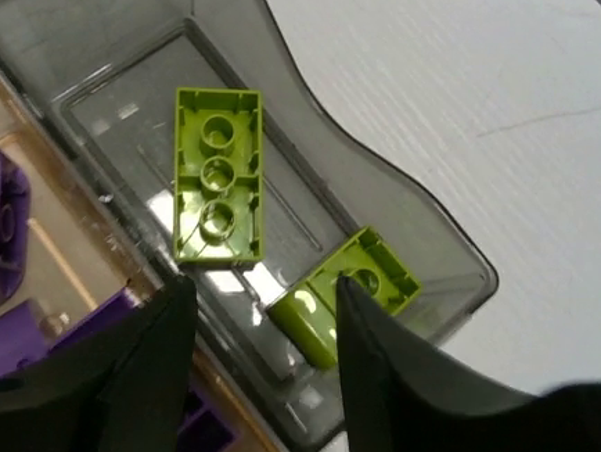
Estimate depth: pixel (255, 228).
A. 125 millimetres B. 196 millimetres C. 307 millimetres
B
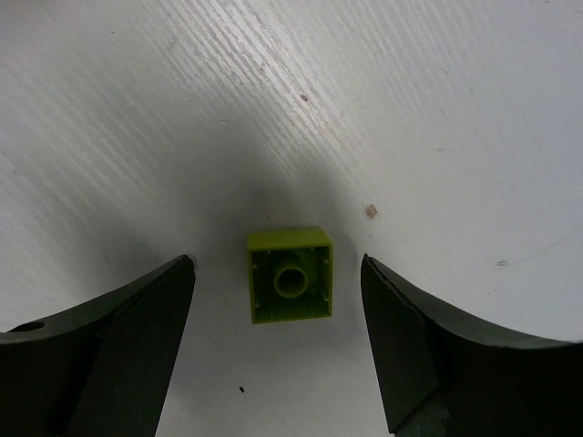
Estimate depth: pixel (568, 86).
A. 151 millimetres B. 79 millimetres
A
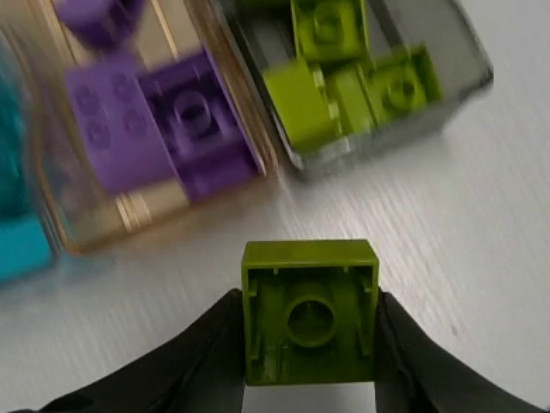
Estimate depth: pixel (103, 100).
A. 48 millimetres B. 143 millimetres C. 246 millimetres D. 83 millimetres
C
